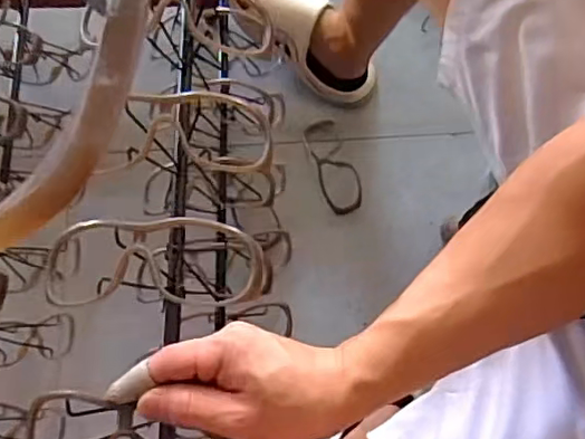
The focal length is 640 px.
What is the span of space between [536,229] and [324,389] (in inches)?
5.99

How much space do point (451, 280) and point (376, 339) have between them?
0.06m

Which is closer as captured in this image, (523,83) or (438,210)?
(523,83)

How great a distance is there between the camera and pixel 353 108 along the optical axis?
3.300ft

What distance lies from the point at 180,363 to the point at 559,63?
361 mm

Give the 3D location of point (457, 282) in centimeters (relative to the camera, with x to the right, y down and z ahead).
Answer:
(9.8, 3.7, 38.0)

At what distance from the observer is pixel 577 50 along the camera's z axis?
19.16 inches

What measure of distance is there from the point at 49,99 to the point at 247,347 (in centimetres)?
71.6

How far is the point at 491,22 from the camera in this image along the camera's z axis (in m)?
0.51

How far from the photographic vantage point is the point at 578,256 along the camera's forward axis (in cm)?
35.7

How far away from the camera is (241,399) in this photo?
366 millimetres

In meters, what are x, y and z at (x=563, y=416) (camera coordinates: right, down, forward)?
(0.189, 0.137, 0.446)

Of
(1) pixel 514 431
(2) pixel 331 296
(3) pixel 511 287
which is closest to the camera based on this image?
(3) pixel 511 287

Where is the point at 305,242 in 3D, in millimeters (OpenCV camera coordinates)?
(20, 34, 947)

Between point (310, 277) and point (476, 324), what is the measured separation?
0.56 metres

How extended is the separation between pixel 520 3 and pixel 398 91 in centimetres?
52.7

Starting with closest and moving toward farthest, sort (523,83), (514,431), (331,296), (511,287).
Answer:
(511,287), (514,431), (523,83), (331,296)

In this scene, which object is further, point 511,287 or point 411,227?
point 411,227

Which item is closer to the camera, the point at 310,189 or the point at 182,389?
the point at 182,389

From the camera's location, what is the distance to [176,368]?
1.233 ft

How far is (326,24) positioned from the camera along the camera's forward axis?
0.91m

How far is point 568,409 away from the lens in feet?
1.46

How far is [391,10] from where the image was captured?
29.79 inches
